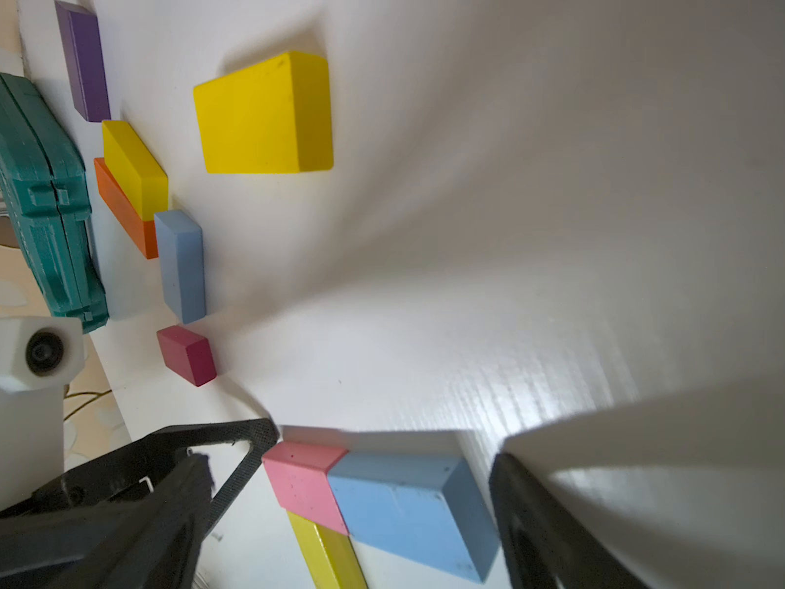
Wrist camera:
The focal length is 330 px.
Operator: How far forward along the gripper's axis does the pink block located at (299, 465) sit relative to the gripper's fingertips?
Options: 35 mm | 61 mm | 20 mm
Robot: 35 mm
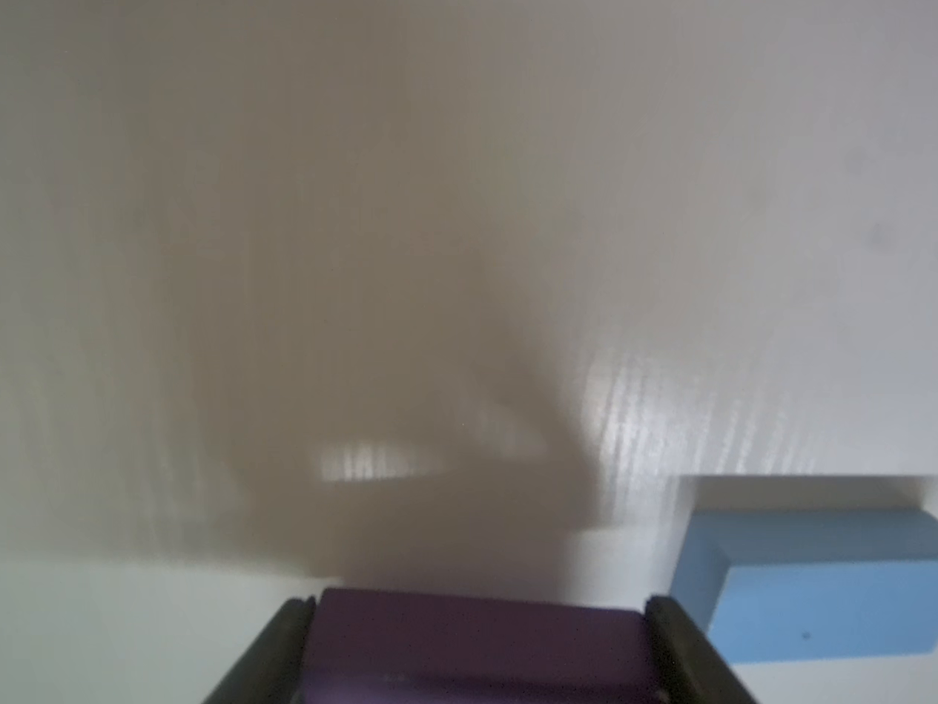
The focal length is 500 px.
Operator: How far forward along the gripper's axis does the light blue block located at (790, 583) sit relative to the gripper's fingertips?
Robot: 6 mm
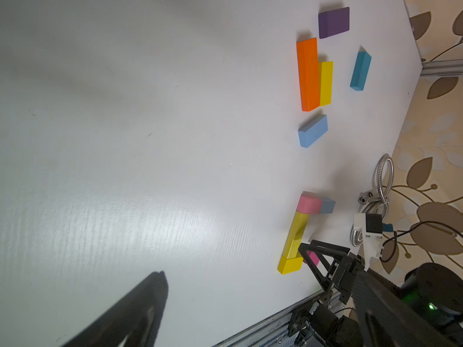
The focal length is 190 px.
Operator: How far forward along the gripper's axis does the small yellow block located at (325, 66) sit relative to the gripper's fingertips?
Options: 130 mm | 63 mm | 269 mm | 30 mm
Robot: 269 mm
